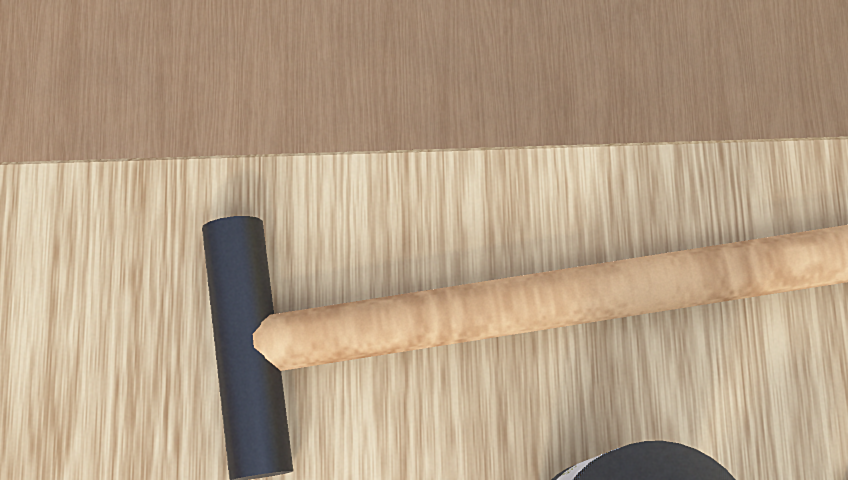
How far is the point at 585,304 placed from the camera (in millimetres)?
468

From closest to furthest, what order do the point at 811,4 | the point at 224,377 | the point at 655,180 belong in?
the point at 224,377
the point at 655,180
the point at 811,4

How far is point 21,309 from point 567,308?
0.243m

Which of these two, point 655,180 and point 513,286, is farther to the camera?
point 655,180

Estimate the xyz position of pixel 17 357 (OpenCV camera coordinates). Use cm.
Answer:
(-18.0, 5.2, 49.2)

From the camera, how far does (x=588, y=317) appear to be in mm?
472

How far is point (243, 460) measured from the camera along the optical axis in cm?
45.4

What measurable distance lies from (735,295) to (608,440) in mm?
82

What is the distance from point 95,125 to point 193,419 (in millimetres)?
1026

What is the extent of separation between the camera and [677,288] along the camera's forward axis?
469mm

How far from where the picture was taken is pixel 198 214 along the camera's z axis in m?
0.506

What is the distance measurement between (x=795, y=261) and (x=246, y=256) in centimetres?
23.3

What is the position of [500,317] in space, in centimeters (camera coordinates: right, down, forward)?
(3.2, 3.3, 46.8)

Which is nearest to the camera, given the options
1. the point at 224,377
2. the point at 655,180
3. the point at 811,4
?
the point at 224,377

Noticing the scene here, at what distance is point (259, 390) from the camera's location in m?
0.461

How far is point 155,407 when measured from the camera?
48.6cm

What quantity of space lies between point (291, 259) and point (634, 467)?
22.3cm

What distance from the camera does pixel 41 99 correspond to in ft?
4.729

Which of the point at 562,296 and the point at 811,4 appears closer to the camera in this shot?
the point at 562,296

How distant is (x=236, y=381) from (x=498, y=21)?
1.064m

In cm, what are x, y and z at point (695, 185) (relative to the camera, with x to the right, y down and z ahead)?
(12.3, -2.5, 50.4)

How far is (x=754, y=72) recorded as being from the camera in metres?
1.428
